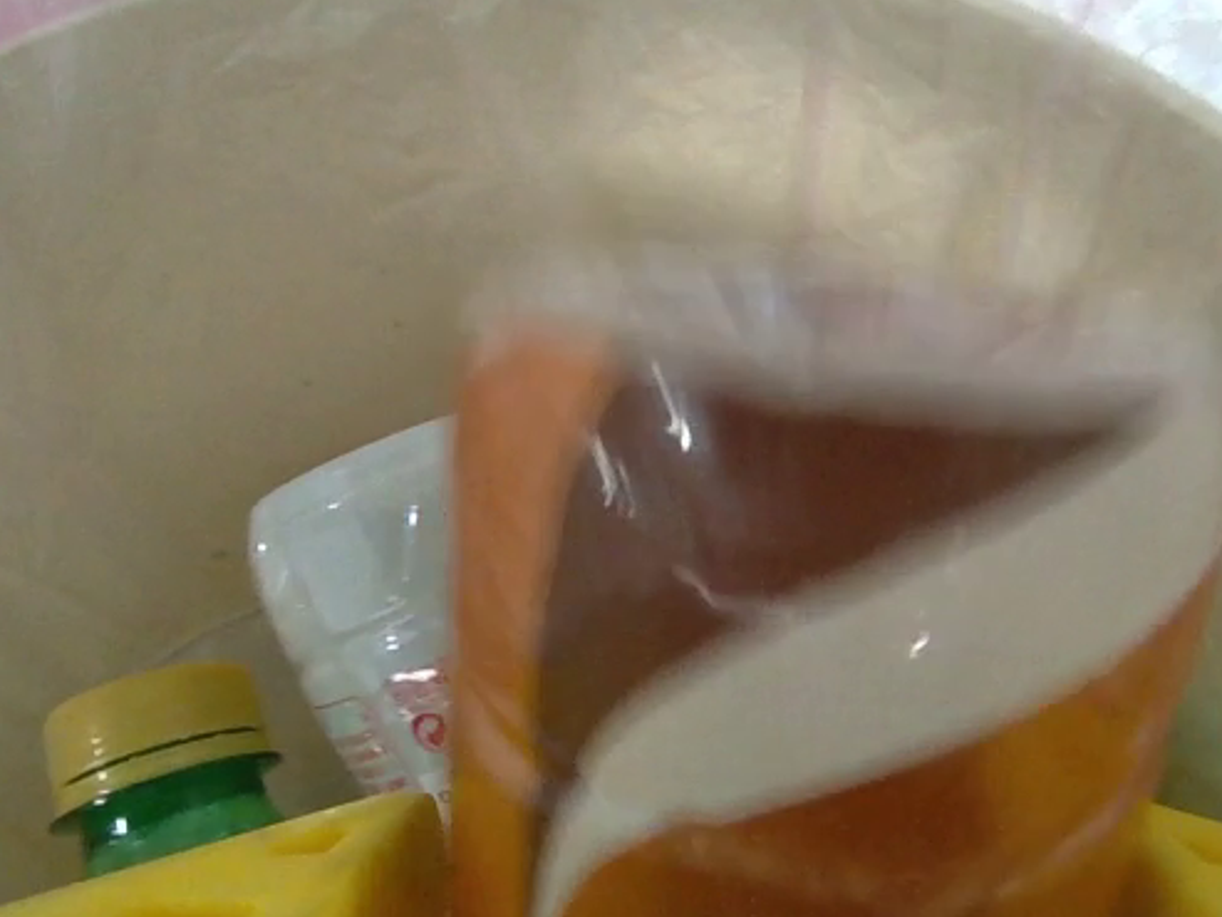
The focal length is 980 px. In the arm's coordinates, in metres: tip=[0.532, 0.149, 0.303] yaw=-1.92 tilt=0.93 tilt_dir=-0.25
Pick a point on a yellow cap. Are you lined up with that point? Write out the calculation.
Yellow cap: at (152, 724)
Where the gripper would land if it went straight down: (766, 850)
Offset right in the picture ≈ -0.095 m
Offset up in the picture ≈ 0.022 m
Picture right, in the arm's axes = (cos(yaw), sin(yaw)) = (cos(-1.92), sin(-1.92)) = (-0.342, -0.940)
Picture up, in the arm's axes = (-sin(yaw), cos(yaw)) = (0.940, -0.342)
Move = offset right × picture right + offset up × picture up = -0.095 × (-0.342, -0.940) + 0.022 × (0.940, -0.342) = (0.053, 0.082) m
Target = tip + move = (0.532, 0.149) + (0.053, 0.082) = (0.585, 0.231) m
Length of the move = √(0.053² + 0.082²) = 0.098 m
Lined up (within 0.02 m)? 0.098 ≥ 0.02, so no
